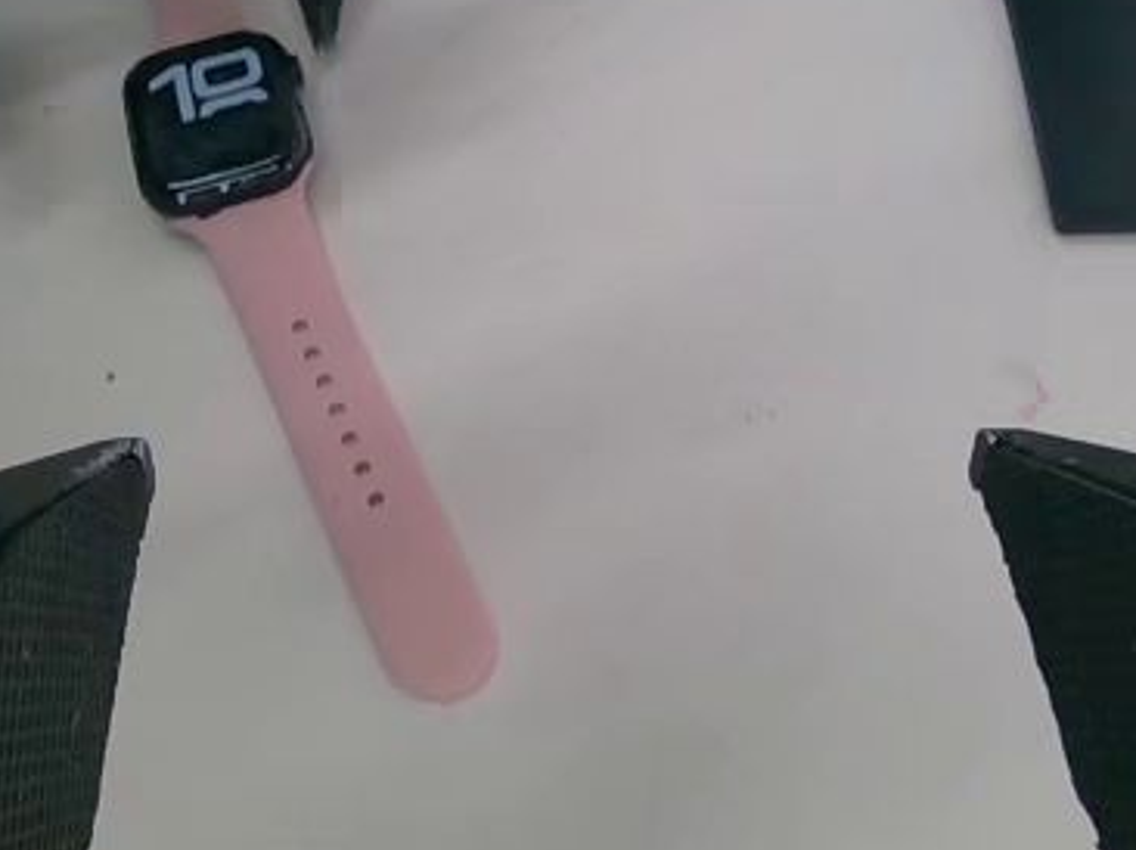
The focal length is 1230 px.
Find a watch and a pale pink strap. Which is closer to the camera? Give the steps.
Watch: at (215, 103), depth ~ 23.6 cm
Pale pink strap: at (389, 525), depth ~ 20.4 cm
Depths: 20.4 < 23.6
Answer: pale pink strap
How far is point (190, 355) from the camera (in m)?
0.222
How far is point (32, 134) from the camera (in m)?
0.247
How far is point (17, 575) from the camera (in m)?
0.074
